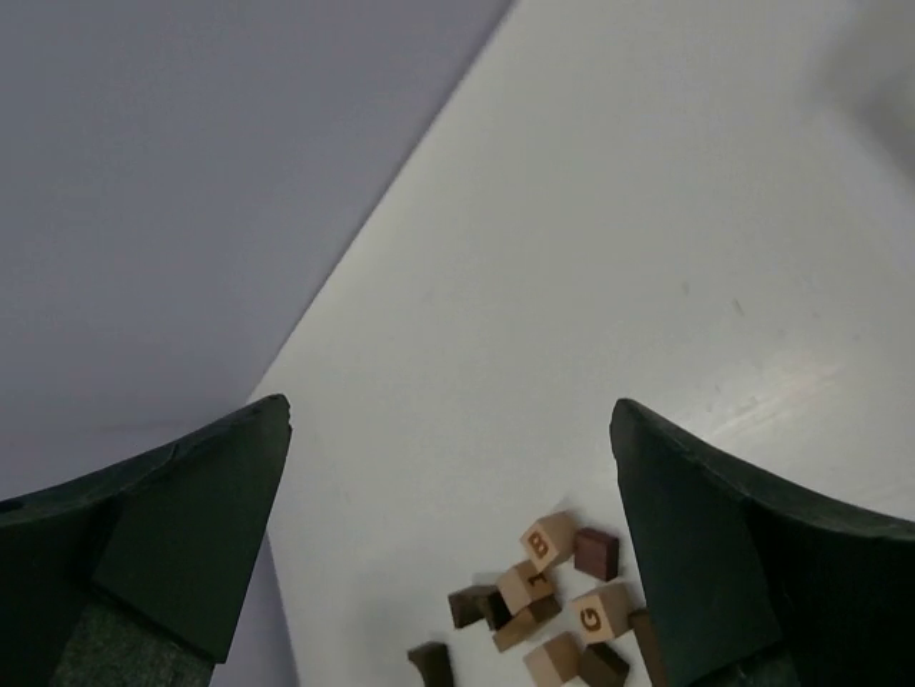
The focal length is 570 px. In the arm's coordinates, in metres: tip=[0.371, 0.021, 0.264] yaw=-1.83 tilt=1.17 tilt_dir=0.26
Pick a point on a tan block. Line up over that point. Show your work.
Tan block: pixel (602, 608)
Spot straight below the gripper: (810, 387)
Offset right in the image ~ -0.122 m
Offset up in the image ~ -0.151 m
Image right, in the arm's axes = (cos(yaw), sin(yaw)) = (cos(-1.83), sin(-1.83)) = (-0.256, -0.967)
Image up, in the arm's axes = (-sin(yaw), cos(yaw)) = (0.967, -0.256)
Move = offset right * image right + offset up * image up = -0.122 * (-0.256, -0.967) + (-0.151) * (0.967, -0.256) = (-0.115, 0.157) m
New position = tip + move = (0.371, 0.021) + (-0.115, 0.157) = (0.256, 0.178) m
Length of the move = sqrt((-0.115)**2 + 0.157**2) = 0.195 m
Lined up already (within 0.02 m)? 0.195 >= 0.02, so no
